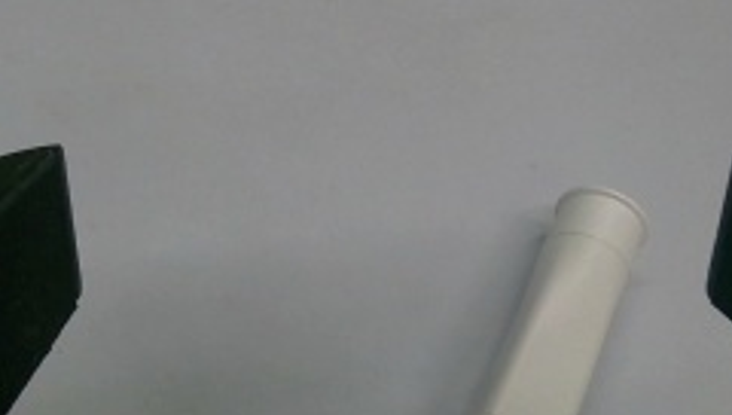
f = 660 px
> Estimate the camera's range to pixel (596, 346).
It's 0.166 meters away.
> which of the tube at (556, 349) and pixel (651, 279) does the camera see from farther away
pixel (651, 279)
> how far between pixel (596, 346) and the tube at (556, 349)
Approximately 0.012 meters.
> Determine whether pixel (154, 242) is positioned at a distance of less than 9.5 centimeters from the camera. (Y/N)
N
